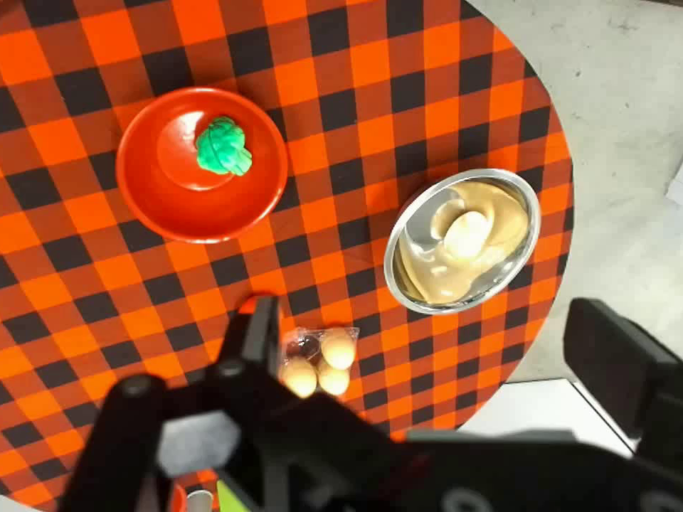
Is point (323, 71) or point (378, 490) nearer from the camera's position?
point (378, 490)

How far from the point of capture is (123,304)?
0.62m

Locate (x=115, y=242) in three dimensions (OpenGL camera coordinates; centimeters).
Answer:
(-25.4, 1.6, -57.9)

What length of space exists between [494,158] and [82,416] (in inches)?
25.44

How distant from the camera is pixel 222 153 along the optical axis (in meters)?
0.50

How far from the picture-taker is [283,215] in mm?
622

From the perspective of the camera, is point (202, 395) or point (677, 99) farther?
point (677, 99)

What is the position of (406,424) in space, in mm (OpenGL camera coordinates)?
(113, -293, -912)

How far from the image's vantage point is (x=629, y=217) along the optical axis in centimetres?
181.1

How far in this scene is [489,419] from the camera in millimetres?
2040

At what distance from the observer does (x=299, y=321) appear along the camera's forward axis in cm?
71.5

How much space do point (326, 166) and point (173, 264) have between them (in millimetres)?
217

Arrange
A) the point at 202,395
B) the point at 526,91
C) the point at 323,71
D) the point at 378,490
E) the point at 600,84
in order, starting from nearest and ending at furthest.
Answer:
the point at 378,490 → the point at 202,395 → the point at 323,71 → the point at 526,91 → the point at 600,84

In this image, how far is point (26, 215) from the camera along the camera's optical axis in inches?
21.10

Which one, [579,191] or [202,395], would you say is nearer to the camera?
[202,395]

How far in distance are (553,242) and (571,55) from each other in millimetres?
882

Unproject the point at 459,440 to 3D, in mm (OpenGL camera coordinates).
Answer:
(22, -35, -99)

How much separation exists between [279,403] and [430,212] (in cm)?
56.8

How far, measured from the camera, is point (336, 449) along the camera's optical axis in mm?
86

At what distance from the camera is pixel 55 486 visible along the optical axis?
0.76m

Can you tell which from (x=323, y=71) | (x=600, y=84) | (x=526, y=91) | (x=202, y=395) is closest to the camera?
(x=202, y=395)

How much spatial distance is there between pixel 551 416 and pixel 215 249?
183.0 centimetres

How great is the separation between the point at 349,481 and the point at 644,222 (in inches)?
80.88
